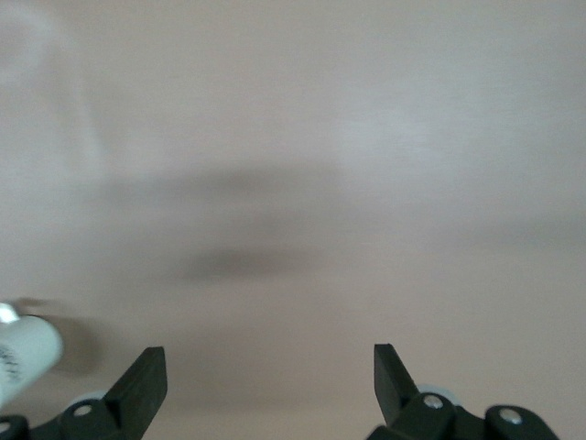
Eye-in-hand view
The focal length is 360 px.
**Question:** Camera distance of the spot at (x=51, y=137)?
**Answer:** 41.3 centimeters

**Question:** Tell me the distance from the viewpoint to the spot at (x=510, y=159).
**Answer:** 37.4 centimeters

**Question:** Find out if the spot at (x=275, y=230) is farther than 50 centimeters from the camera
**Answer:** no

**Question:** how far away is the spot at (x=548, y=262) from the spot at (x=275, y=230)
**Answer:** 30.6 centimeters

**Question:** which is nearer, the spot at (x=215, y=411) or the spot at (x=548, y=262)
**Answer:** the spot at (x=548, y=262)

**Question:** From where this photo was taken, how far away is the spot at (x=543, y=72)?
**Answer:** 35.6 centimeters

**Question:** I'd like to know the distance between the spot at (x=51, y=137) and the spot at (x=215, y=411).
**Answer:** 39.5 centimeters

